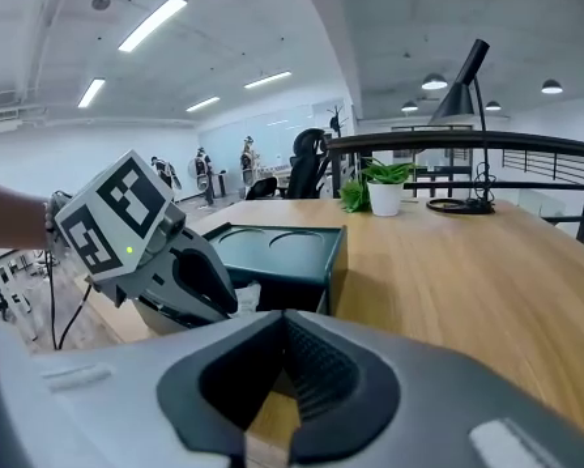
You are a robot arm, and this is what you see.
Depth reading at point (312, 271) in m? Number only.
0.23
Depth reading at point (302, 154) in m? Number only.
0.98
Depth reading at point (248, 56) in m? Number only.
3.46
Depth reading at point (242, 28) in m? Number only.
2.46
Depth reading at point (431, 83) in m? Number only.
2.73
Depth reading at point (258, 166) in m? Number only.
5.09
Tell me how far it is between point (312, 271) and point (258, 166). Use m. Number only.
5.29
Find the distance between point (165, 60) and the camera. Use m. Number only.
2.80
